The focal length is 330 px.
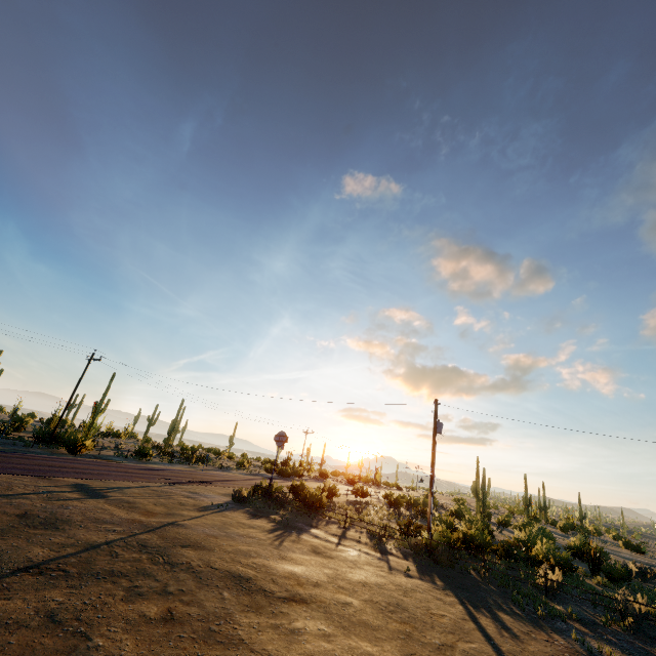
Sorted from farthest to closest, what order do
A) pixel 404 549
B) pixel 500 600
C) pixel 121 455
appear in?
pixel 121 455
pixel 404 549
pixel 500 600

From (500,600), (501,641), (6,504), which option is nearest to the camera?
(501,641)

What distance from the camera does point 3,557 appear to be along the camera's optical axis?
742 cm

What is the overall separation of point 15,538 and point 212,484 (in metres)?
17.5

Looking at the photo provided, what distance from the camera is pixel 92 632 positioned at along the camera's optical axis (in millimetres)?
5562

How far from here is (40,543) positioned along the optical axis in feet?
27.9

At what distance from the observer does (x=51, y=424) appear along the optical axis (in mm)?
48875

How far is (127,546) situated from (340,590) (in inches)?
250

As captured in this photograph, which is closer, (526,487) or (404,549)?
(404,549)

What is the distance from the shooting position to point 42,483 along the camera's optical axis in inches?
566

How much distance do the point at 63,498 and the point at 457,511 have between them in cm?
4152

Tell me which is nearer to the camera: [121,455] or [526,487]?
[121,455]

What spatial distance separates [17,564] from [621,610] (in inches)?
794

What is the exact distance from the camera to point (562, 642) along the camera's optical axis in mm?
9469

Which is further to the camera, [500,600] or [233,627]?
[500,600]

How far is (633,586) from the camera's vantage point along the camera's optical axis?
19.6 metres

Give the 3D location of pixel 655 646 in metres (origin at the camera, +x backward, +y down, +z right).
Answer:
(-10.92, 10.60, 10.90)

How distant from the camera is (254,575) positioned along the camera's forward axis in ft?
30.5

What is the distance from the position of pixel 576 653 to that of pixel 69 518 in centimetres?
1554

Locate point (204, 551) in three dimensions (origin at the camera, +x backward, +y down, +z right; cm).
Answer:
(-1027, 701, -387)

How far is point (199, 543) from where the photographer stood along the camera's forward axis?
10867mm

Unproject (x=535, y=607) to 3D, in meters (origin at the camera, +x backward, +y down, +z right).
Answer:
(-11.77, 10.03, 7.45)

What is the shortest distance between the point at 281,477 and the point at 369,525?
3064 cm
